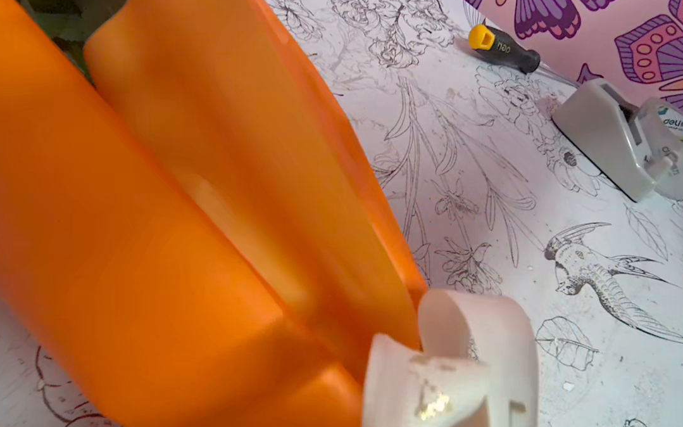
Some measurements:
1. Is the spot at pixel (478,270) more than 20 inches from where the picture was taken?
no
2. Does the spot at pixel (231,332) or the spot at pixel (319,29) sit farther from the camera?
the spot at pixel (319,29)
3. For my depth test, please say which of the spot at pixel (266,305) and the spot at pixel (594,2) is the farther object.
the spot at pixel (594,2)
